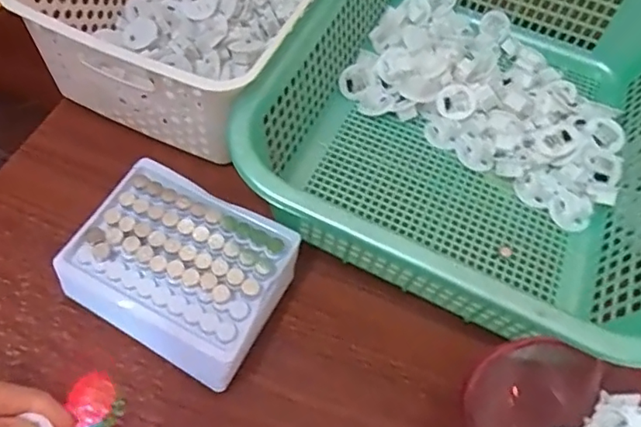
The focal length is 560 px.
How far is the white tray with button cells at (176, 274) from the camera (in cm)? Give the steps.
Endpoints: (95, 210), (266, 322)
True size ≈ 13.9 cm
Size in pixels = √((266 − 95)² + (322 − 210)²) = 204 px
Depth = focal length × true size / size in pixels = 560 × 13.9 / 204 = 38.2 cm
